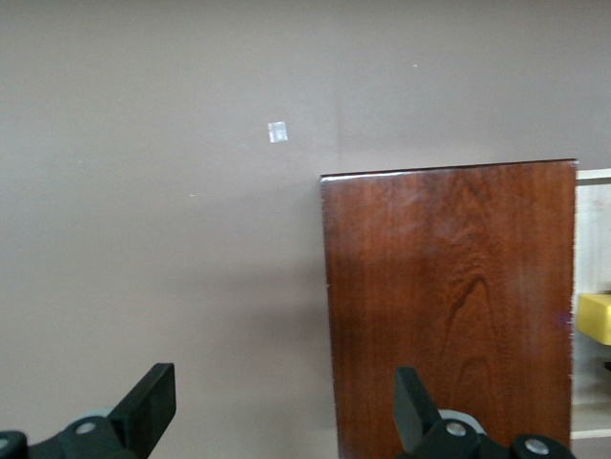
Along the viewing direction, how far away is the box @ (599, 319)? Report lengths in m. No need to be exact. 0.43 meters
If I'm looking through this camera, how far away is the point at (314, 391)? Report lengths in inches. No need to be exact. 24 inches
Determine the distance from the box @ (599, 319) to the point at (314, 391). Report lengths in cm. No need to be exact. 42 centimeters
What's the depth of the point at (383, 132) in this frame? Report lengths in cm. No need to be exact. 57 centimeters
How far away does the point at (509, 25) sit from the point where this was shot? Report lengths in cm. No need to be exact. 55 centimeters
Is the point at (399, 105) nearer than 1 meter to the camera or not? yes
